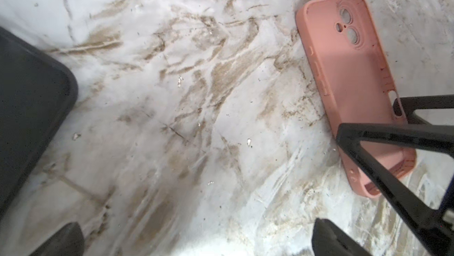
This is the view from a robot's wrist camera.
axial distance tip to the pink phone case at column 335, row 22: 14.6 centimeters.
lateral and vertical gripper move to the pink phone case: Right by 12.1 centimeters, up by 5.6 centimeters.
